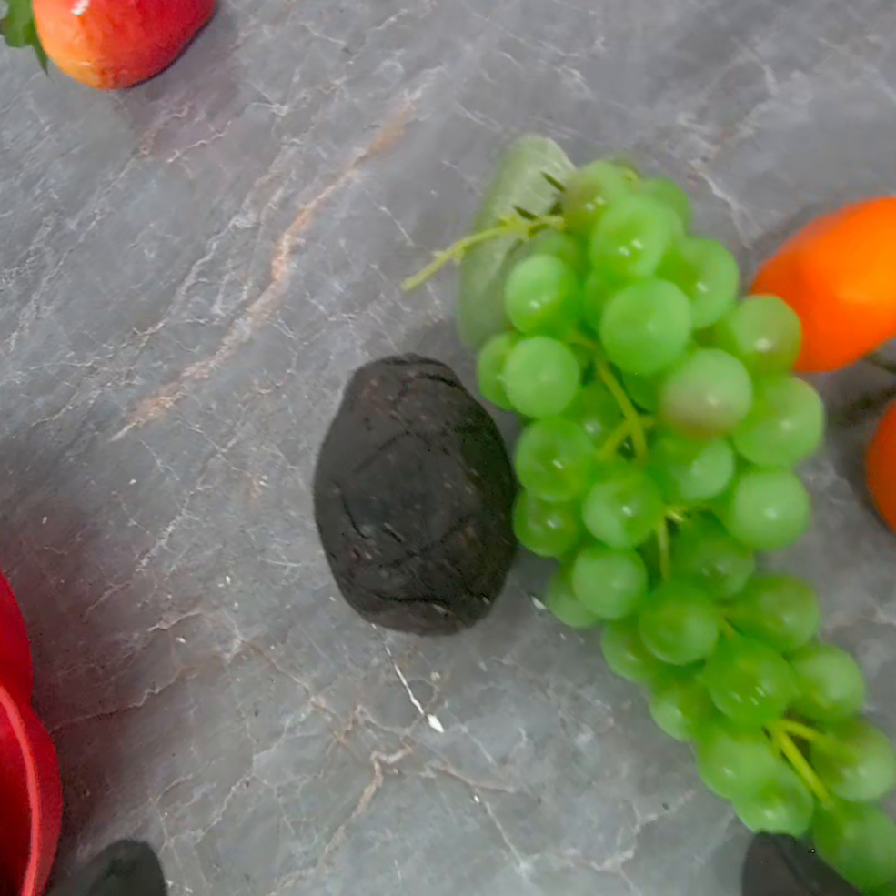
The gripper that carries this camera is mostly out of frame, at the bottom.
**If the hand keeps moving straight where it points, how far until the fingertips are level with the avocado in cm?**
7.7 cm

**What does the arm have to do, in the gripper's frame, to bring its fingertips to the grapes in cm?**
5.2 cm right / 3.7 cm up / 7.2 cm forward

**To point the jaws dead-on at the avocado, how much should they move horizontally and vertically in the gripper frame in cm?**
0.7 cm left / 2.4 cm up

